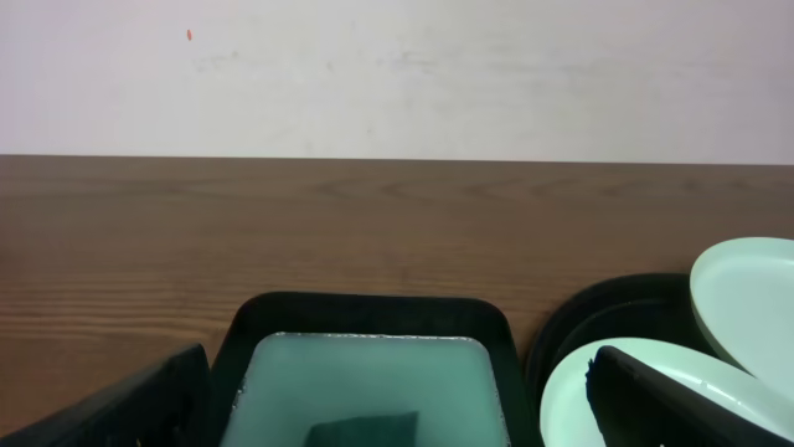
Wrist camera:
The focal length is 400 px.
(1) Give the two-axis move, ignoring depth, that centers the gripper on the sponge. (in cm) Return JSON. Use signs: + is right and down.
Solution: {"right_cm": -2.2, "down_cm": 14.4}
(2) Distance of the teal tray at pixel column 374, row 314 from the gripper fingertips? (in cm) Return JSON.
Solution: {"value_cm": 21.6}
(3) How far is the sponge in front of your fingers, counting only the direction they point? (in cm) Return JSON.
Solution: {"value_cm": 9.0}
